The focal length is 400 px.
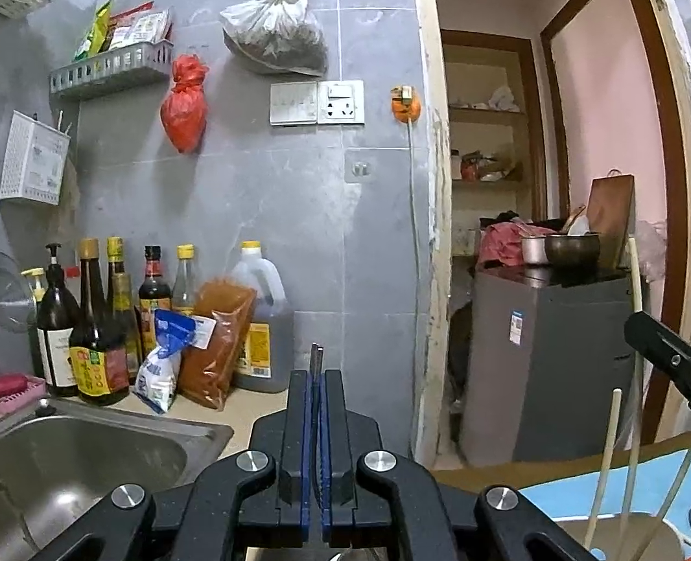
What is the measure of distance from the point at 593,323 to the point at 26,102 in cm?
158.4

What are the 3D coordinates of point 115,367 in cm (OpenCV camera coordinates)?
(-36.6, 14.1, 54.9)

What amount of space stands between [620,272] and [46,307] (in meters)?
1.603

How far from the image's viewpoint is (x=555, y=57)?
1.602 metres

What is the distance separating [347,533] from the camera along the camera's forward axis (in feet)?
0.224

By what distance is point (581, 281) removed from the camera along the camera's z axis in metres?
1.119

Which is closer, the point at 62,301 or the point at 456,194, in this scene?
the point at 62,301

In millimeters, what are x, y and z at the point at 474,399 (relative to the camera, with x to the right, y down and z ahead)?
(526, 476, 1501)

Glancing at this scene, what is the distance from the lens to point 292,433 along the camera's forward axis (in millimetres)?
92

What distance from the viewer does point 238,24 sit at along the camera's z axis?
569 millimetres

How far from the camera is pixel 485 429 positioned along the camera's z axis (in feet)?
4.503

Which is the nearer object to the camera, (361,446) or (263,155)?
(361,446)

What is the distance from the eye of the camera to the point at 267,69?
2.139 ft

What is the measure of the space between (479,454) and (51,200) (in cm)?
159.3

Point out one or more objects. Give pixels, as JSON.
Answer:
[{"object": "thin metal fork handle", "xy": [316, 357]}]

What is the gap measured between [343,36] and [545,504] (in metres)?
0.797

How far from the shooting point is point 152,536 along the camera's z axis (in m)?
0.059

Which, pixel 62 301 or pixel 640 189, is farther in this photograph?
pixel 640 189
